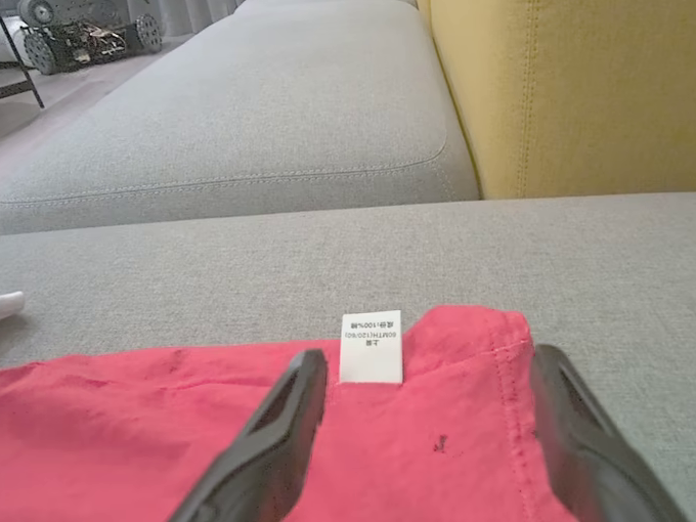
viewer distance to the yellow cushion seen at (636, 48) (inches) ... 16.0
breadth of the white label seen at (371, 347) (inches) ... 1.0
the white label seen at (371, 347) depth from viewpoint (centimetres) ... 21.3
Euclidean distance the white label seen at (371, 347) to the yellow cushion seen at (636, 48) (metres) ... 0.362
